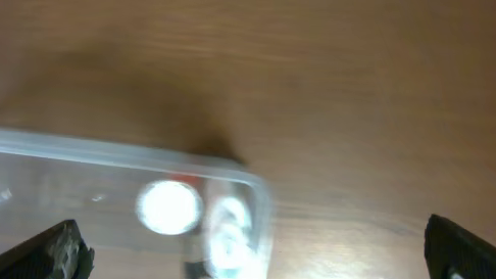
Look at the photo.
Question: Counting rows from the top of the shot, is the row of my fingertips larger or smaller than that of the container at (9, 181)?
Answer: larger

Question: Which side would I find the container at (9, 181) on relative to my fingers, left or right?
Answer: left

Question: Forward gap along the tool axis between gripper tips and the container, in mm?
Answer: ~206 mm

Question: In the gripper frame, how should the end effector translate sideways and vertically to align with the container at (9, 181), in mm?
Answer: left 239 mm and down 129 mm

